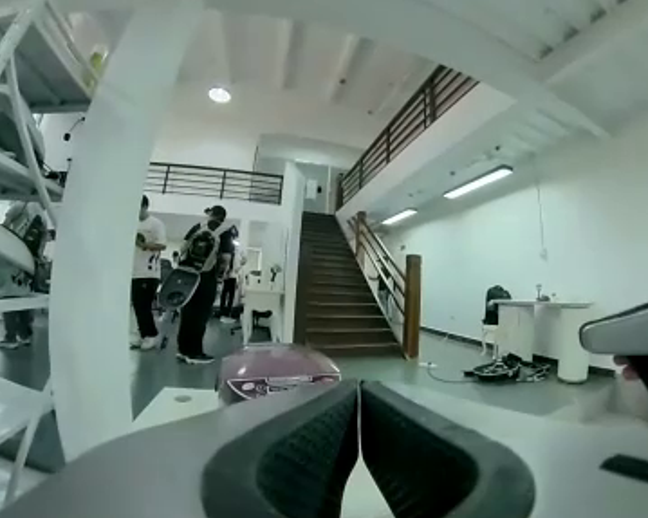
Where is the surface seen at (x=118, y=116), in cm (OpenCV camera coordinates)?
(-79.3, -52.9, 84.3)

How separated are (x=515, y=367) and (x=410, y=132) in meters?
3.329

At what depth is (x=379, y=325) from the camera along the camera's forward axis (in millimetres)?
3669

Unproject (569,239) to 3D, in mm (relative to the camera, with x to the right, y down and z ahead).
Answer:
(2636, -200, 2261)

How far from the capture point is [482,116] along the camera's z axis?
6.786ft

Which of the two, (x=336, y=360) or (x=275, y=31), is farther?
(x=275, y=31)

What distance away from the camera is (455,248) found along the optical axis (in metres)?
4.188

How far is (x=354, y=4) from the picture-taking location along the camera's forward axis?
3.926ft

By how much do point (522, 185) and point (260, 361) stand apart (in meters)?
3.755

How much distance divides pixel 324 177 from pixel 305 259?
17.733 ft

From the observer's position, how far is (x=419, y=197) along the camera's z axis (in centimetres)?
467.7

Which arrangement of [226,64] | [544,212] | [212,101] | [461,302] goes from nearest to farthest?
[544,212] < [461,302] < [226,64] < [212,101]

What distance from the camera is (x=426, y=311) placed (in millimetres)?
4859

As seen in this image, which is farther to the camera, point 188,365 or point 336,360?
point 336,360

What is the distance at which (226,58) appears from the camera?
18.488ft

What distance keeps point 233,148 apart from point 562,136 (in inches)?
282.14

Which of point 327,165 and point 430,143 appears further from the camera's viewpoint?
point 327,165

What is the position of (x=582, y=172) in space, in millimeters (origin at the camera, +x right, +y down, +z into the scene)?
(2738, -926, 2087)

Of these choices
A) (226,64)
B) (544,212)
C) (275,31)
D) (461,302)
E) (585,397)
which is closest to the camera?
(585,397)

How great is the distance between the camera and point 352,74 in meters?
5.994

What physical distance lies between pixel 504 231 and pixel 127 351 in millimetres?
4008

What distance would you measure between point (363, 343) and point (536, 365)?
2001 millimetres

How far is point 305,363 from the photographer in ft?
1.818
